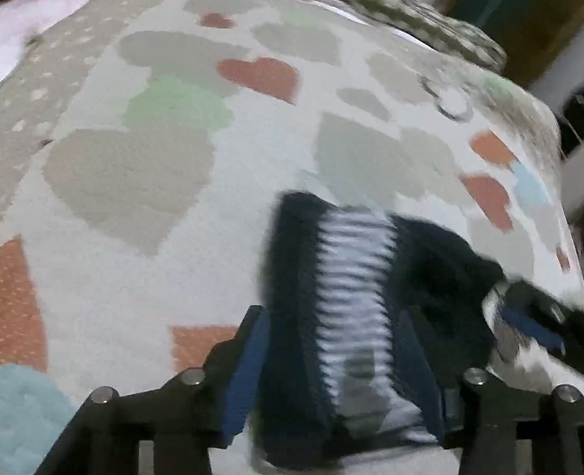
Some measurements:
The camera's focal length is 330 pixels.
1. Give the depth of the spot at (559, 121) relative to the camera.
~154.4 cm
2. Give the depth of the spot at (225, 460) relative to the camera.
~13.6 cm
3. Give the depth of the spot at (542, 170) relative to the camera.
~46.8 cm
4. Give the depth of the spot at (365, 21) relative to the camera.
~54.1 cm
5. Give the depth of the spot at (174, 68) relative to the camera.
~26.9 cm
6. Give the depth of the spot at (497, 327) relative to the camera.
~23.8 cm
